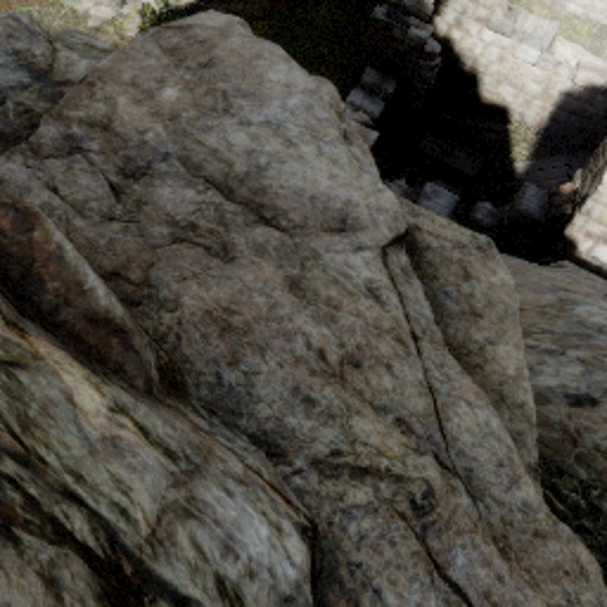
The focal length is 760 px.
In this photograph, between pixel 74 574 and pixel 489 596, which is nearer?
pixel 74 574

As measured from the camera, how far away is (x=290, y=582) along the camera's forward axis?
106 inches

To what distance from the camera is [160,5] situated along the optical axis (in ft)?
71.1

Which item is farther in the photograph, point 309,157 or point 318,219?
point 309,157

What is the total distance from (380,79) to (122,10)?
30.2ft

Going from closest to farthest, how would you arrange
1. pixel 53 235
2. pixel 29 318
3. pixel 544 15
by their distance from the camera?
pixel 29 318 → pixel 53 235 → pixel 544 15

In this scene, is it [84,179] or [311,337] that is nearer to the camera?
[311,337]

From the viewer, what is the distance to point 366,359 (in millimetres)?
3775

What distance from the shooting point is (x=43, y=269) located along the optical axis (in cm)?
310

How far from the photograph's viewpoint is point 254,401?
11.2 ft

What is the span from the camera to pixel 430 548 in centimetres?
321

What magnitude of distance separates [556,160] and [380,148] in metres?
5.68

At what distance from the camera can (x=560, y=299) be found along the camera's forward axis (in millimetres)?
7972

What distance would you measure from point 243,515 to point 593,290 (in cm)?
679

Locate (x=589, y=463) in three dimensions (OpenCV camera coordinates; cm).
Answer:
(213, 114, 581)

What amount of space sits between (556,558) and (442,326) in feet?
5.00

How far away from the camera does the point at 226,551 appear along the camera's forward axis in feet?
8.22

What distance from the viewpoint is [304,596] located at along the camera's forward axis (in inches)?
107

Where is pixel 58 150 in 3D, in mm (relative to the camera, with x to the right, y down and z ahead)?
(-1421, -909, 4366)

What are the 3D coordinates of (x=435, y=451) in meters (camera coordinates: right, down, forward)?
(0.61, 0.65, 3.61)

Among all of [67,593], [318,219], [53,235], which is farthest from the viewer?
[318,219]

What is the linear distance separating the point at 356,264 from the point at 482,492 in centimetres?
133

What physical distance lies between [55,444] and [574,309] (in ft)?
21.6
